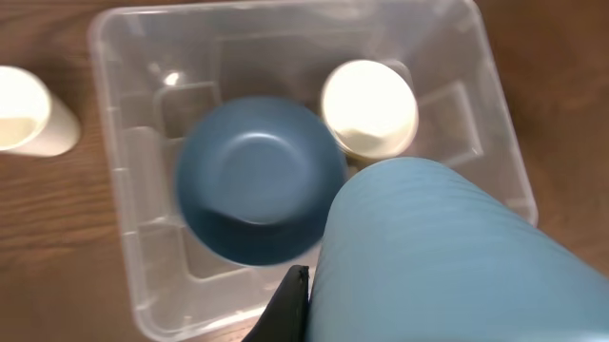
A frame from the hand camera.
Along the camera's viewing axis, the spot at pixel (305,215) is 35 cm out.
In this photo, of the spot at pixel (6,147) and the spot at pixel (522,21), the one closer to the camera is the spot at pixel (6,147).
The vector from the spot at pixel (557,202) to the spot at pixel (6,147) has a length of 72 cm.
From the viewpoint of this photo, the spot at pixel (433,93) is 42 cm away.
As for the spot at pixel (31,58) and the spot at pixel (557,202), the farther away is the spot at pixel (557,202).
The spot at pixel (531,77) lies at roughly 53 cm from the camera.
